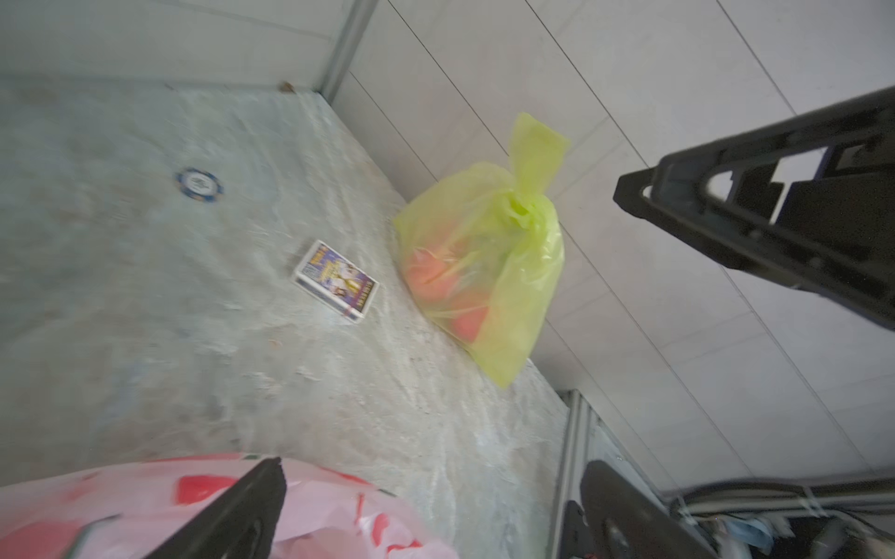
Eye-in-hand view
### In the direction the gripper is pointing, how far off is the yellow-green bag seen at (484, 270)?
Only counting the approach direction, the yellow-green bag seen at (484, 270) is forward of the fingertip plane by 12.2 inches.

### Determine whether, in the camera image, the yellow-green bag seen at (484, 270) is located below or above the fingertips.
In the camera image, the yellow-green bag seen at (484, 270) is above the fingertips.

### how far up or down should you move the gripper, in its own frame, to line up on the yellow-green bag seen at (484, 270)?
In the gripper's own frame, the vertical correction needed to align with the yellow-green bag seen at (484, 270) is 2.9 inches down.

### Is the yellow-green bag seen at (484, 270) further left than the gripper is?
no

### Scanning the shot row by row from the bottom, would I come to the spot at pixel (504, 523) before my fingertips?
Yes.

